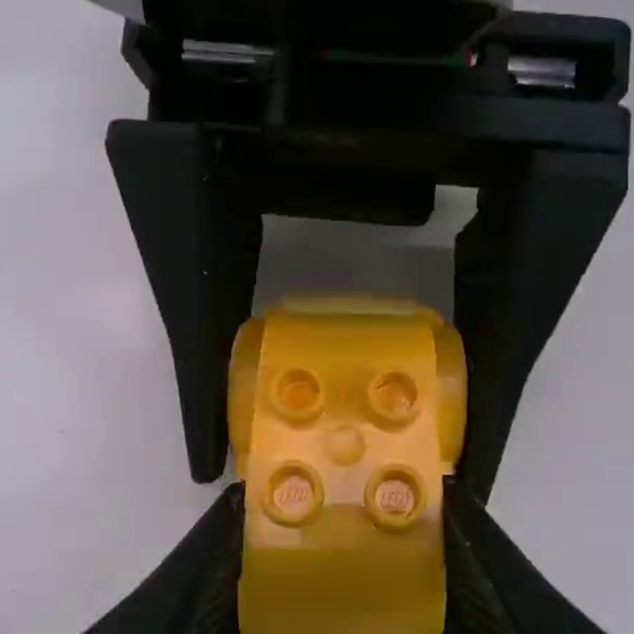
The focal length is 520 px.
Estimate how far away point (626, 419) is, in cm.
14.6
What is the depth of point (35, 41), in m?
0.214
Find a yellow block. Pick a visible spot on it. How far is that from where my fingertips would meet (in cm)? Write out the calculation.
Where the fingertips would meet: pixel (344, 509), depth ~ 9.5 cm
Yellow block: pixel (346, 399), depth ~ 9.1 cm
Ahead = object depth - fingertip depth = 9.1 - 9.5 = -0.4 cm
Right of the fingertips ~ 0.0 cm
Down from the fingertips ~ -2.1 cm
Distance = sqrt(ahead**2 + right**2 + down**2) = sqrt((-0.4)**2 + 0.0**2 + (-2.1)**2) = 2.1 cm
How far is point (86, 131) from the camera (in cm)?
19.1
